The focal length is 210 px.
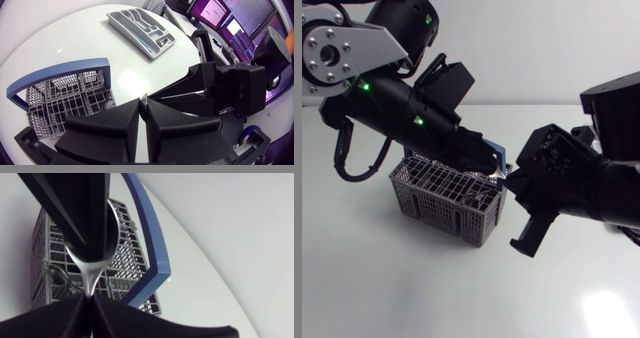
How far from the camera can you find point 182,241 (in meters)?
0.691

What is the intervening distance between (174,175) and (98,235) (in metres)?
0.710

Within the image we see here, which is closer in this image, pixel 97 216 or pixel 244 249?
pixel 97 216

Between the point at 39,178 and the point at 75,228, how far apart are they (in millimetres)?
28

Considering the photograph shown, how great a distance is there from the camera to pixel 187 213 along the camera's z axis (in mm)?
748

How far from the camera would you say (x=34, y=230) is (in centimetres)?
32.6

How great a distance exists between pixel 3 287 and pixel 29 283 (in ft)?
0.149

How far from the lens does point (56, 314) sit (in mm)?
68

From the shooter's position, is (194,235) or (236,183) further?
(194,235)

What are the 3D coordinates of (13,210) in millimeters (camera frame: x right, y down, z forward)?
(-267, -92, 353)

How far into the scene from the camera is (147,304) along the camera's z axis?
0.873ft

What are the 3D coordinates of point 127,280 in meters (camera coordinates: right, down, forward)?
(-0.023, 0.032, 0.265)

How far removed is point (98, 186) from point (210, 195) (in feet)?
2.217

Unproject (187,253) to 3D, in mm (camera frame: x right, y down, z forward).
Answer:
(128, -6, 660)

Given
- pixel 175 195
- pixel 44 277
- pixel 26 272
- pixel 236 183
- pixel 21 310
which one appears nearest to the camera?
pixel 44 277

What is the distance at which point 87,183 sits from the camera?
81mm

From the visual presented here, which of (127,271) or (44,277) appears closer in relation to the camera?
(44,277)

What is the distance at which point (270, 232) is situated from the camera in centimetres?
59.6

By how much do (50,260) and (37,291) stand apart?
6.1 cm

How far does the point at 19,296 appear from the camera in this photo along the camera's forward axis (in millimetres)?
272

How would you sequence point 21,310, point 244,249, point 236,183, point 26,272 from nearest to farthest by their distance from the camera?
point 21,310 → point 26,272 → point 236,183 → point 244,249

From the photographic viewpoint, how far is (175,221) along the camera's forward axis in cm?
74.6

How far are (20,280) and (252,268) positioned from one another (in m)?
0.683
